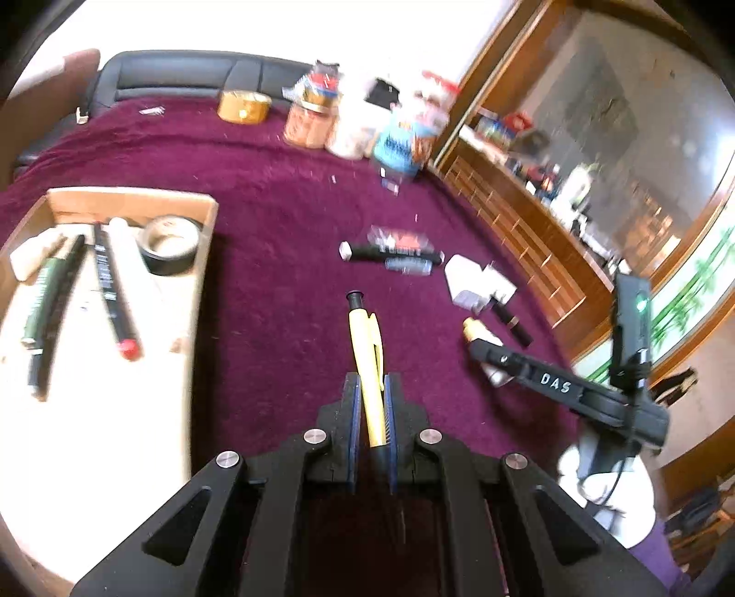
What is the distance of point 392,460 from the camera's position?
0.07 meters

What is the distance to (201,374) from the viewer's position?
15.4cm

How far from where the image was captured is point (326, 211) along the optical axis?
331mm

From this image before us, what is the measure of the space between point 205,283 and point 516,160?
1.49m

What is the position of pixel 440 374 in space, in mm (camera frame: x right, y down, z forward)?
(65, 58, 246)

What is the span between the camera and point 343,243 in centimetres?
28.3

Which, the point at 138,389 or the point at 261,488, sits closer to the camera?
the point at 261,488

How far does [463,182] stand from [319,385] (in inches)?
53.40

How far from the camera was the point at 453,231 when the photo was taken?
46.5cm

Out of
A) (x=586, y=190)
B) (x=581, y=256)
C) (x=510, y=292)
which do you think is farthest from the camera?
(x=586, y=190)

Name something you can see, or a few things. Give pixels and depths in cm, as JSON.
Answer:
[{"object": "cardboard box", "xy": [202, 257], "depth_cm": 17.6}, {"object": "yellow pen", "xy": [365, 358], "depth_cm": 13.0}, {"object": "yellow tape roll", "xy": [244, 107], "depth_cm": 40.3}]

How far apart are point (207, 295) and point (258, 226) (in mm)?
104

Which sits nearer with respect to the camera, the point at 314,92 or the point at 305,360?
the point at 305,360

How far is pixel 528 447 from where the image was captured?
0.763 feet

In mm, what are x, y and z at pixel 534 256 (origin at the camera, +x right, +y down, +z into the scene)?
(629, -208, 928)

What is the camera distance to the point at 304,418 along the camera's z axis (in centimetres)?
16.9

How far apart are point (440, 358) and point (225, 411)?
0.19 meters

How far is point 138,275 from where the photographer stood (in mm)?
153
